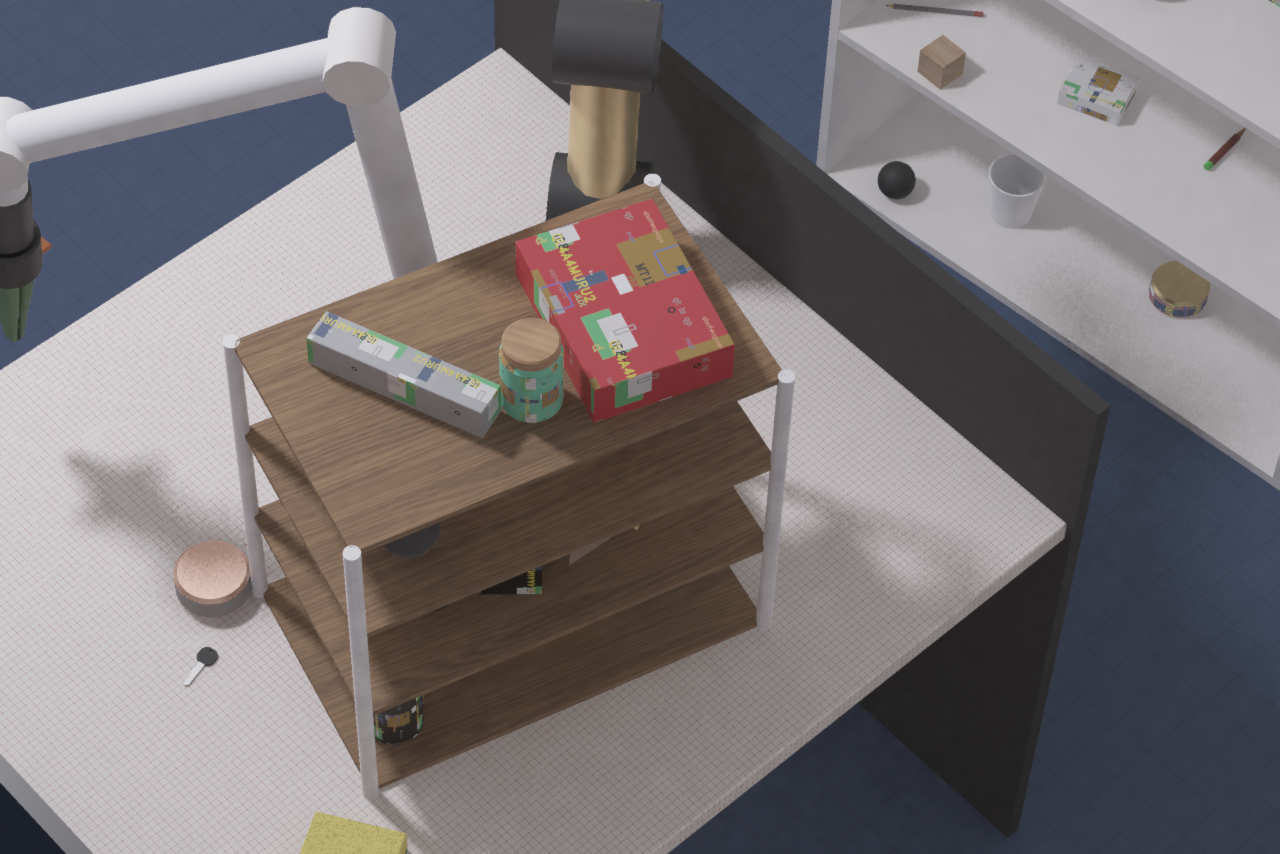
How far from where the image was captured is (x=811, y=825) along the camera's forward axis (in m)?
4.510

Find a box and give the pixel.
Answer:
(404, 374)

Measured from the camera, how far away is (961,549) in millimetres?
3925

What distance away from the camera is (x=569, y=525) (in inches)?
140.18

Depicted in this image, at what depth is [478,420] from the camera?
341.9cm

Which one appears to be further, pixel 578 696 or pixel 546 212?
pixel 546 212

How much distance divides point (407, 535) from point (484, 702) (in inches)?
14.08

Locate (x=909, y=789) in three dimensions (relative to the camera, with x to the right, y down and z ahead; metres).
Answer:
(0.353, 0.475, 4.546)

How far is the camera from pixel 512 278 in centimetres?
356.3

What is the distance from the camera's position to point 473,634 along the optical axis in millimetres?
3655

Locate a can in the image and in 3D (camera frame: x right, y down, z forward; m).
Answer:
(212, 579), at (-0.473, 0.169, 3.835)

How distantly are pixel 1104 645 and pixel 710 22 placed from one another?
1.252 metres

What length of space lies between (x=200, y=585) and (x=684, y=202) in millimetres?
804

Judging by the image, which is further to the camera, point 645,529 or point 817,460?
point 817,460

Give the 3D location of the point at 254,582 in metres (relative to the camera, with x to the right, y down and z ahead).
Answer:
(-0.427, 0.172, 3.841)

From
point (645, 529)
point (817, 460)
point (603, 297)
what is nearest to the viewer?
point (603, 297)

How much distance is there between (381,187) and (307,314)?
171mm

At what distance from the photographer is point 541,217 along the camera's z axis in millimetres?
4204

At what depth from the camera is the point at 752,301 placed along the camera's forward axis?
413.3 cm
